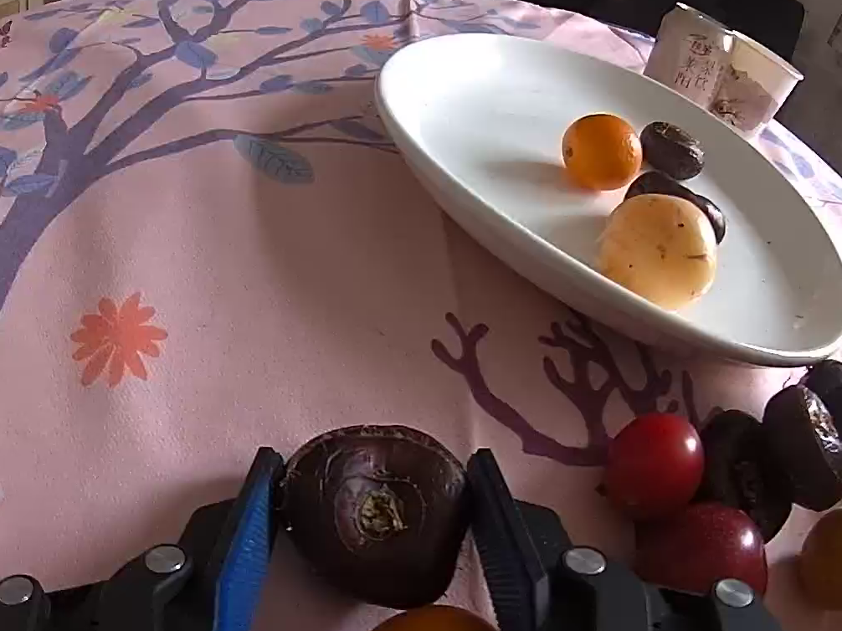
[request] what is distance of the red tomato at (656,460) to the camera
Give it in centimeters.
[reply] 11.5 cm
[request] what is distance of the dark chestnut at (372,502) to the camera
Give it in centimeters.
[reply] 10.2 cm
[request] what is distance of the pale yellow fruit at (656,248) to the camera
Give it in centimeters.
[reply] 15.0 cm
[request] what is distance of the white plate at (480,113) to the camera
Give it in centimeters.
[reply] 25.0 cm
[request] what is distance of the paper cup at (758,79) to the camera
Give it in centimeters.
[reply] 28.9 cm
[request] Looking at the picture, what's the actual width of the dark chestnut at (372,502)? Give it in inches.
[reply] 1.6 in
